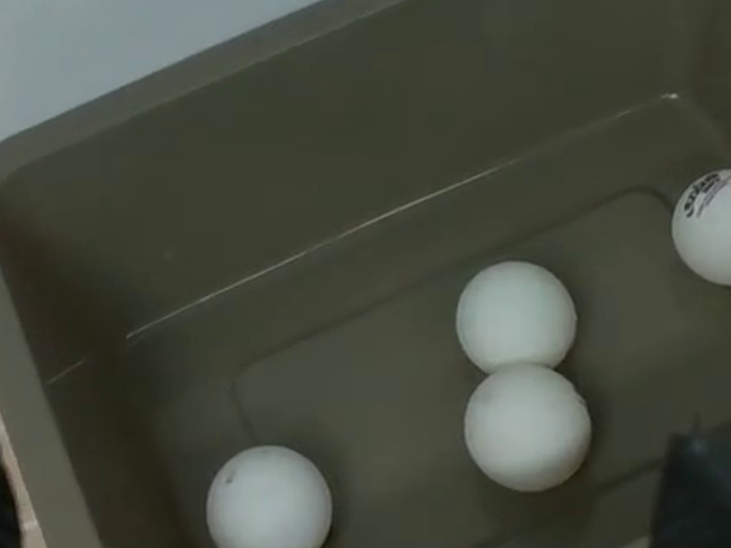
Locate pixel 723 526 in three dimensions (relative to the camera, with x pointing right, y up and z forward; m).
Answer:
(0.023, -0.016, 0.103)

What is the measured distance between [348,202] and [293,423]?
0.09m

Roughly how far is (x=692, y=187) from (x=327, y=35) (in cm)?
14.2

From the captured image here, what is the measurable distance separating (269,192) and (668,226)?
147mm

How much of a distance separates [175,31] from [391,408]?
150mm

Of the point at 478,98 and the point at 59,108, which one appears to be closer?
the point at 59,108

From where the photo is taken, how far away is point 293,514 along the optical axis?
1.597 ft

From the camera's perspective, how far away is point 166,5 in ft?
1.61

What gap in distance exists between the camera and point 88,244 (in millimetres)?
528

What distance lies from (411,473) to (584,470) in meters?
0.06

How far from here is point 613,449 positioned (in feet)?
1.73

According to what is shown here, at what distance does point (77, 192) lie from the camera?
509mm

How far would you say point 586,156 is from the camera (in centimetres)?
59.2

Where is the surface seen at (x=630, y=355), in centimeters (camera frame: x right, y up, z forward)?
(9.2, -2.8, 54.4)

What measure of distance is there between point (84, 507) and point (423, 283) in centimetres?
17.6

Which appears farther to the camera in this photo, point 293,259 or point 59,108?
point 293,259

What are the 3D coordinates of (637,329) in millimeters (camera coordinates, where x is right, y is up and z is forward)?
(95, -19, 550)

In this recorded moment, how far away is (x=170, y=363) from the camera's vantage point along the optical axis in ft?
1.83

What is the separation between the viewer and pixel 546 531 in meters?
0.51

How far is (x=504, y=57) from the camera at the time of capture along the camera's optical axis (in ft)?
1.82
